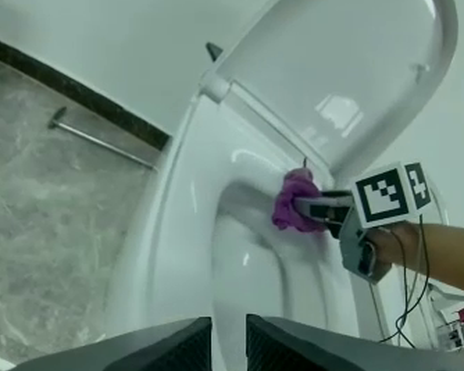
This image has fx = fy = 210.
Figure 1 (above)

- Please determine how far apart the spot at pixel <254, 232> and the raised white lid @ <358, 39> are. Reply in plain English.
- Roughly 46.8 cm in a straight line.
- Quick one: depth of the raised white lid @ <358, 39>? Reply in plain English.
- Around 34.8 cm.
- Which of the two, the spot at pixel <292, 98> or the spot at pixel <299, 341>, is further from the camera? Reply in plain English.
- The spot at pixel <292, 98>, by depth.
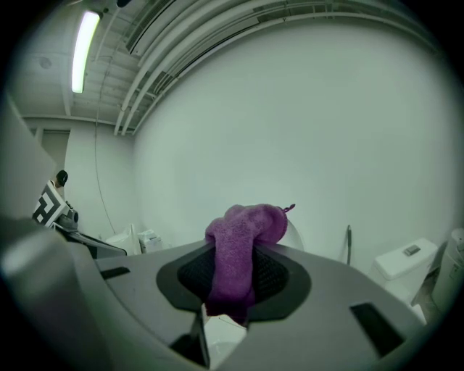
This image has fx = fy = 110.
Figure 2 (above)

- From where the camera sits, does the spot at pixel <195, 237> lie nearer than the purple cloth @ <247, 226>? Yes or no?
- no
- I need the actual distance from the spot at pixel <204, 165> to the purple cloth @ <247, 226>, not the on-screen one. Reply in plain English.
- roughly 86.5 cm
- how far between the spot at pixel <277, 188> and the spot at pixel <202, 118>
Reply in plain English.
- About 87.6 cm.
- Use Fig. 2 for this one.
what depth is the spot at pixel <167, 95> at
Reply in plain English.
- 120.2 cm or so.
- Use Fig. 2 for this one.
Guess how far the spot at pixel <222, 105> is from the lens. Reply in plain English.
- Depth: 78.5 cm.
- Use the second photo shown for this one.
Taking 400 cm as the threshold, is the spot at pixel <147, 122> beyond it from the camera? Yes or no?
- no
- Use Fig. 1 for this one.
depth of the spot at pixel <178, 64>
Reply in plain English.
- I'd say 69.2 cm.
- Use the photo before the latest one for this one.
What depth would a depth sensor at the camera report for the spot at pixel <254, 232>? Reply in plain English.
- I'd say 48.2 cm.
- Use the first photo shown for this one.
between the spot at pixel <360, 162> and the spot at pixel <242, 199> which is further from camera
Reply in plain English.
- It would be the spot at pixel <360, 162>.
